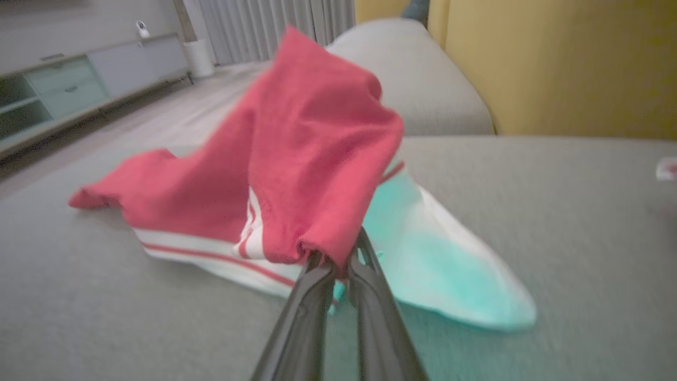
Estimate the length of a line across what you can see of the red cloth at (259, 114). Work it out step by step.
True span ≈ 13.3 cm
Opposite edges: (204, 237), (297, 31)
Apparent span = √((297 − 204)² + (237 − 31)²) = 226 px
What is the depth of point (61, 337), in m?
0.154
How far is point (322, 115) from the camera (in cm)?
11.0
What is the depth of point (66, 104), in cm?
165.4
